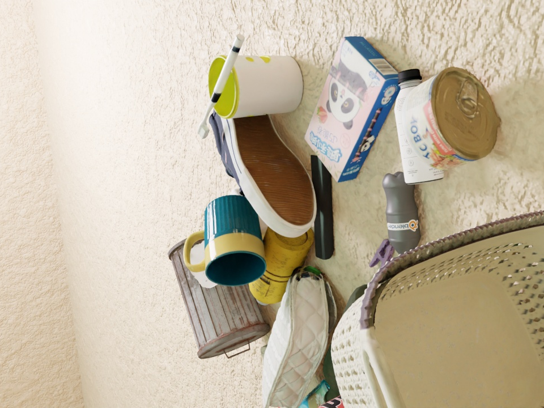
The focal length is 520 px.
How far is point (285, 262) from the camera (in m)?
0.763
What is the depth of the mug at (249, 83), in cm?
71.6
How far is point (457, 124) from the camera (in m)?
0.452
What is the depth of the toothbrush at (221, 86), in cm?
67.5
